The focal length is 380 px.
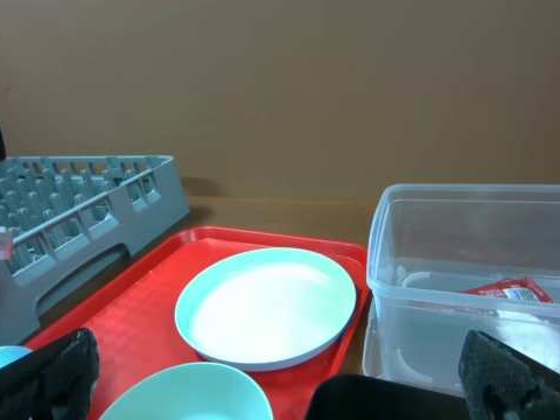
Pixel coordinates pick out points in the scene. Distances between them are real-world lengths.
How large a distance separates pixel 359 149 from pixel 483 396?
52.6cm

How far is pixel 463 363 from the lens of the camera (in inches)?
3.72

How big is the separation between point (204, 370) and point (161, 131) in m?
0.522

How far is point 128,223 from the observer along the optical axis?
52.4 centimetres

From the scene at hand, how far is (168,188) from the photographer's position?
1.928 ft

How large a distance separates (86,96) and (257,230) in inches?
17.56

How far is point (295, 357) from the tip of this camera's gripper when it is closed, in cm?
23.9

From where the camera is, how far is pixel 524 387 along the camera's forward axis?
0.071 meters

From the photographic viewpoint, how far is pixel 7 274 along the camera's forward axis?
1.280 feet

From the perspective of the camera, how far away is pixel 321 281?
42.3cm

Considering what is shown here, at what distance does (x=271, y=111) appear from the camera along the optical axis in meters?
0.608

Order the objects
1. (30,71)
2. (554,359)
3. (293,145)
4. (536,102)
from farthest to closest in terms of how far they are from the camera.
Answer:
(30,71) → (293,145) → (536,102) → (554,359)

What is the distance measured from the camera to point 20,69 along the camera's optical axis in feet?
2.464

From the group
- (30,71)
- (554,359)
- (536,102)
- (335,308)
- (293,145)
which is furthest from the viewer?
(30,71)

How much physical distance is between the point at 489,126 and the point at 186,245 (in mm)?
453

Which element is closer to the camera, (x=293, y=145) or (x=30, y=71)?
(x=293, y=145)

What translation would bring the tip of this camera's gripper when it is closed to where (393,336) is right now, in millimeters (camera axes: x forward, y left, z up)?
(180, -83, -58)

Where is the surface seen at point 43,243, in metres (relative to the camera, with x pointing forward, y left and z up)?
(0.425, 0.268, -0.038)

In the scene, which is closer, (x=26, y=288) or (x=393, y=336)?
(x=393, y=336)

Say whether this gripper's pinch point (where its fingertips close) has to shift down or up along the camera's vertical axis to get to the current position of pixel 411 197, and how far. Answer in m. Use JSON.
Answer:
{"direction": "up", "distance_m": 0.047}

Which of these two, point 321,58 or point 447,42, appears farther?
point 321,58

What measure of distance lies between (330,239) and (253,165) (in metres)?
0.219

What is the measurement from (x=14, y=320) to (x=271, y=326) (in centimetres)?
27.5

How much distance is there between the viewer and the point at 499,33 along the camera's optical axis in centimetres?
46.3

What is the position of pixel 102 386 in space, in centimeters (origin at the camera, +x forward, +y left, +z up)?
(33.0, 15.6, -15.5)

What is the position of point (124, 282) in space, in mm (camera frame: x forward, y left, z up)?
(465, 192, -90)

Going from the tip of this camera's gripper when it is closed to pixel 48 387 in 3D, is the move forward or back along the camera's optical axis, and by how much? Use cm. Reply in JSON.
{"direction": "back", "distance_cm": 1.9}
